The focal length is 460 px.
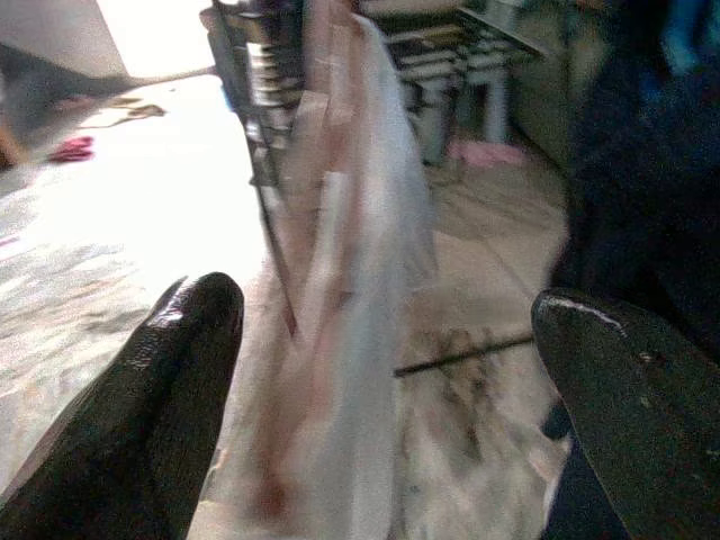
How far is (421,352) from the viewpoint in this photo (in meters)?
0.96

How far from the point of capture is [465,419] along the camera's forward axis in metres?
0.85

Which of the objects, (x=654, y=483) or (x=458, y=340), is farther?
(x=458, y=340)

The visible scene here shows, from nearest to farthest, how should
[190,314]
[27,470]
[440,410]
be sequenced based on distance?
[27,470] < [190,314] < [440,410]

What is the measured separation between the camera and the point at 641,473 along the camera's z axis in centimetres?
6.7

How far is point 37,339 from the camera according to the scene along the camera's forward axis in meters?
1.08

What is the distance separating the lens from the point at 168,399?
63 mm

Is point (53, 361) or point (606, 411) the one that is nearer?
point (606, 411)

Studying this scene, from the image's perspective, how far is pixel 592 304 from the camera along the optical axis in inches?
3.26

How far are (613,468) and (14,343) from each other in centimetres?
134.2

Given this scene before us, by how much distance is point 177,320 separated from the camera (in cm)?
7.5

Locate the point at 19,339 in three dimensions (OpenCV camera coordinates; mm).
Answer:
(-831, 177, 1085)

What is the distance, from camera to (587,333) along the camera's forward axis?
0.269 feet

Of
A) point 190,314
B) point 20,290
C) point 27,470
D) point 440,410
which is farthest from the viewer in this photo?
point 20,290

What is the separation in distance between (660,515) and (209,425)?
70 millimetres

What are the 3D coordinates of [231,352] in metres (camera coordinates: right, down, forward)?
(-0.027, 0.017, 0.089)

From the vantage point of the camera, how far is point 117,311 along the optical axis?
1125mm

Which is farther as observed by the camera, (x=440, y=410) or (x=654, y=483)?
(x=440, y=410)

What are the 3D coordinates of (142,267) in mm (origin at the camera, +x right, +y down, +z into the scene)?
(-613, 4, 1242)

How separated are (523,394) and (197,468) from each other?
2.904 ft

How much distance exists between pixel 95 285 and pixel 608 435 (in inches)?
53.78

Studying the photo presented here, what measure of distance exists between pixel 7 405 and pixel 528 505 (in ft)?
3.40

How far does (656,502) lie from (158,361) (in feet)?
0.24
